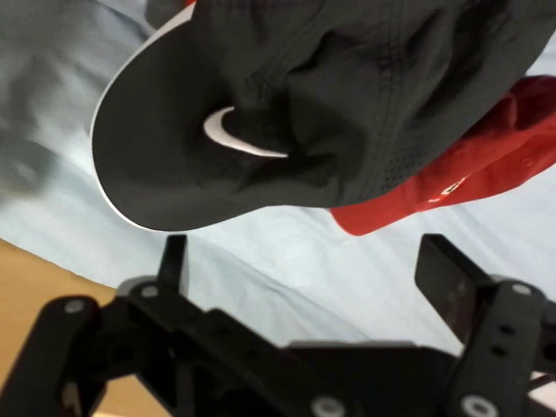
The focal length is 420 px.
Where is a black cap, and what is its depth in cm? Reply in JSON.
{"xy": [286, 102], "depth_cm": 23.4}
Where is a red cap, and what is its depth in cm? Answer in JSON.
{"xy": [536, 125], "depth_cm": 28.7}
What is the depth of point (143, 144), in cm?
24.0
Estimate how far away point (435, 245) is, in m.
0.148
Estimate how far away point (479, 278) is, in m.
0.126
